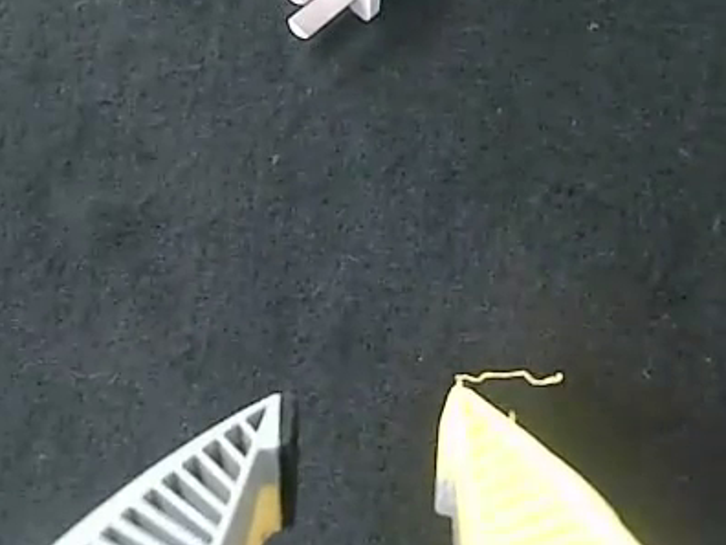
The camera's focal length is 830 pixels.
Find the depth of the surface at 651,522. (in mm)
145 mm.
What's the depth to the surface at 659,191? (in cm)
16.3 cm.
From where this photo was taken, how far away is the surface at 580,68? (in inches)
6.9 in.
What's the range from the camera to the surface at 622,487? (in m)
0.147 m.
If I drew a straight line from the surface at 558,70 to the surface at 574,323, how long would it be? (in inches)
2.1 in.
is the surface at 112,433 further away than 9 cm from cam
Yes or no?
Yes.
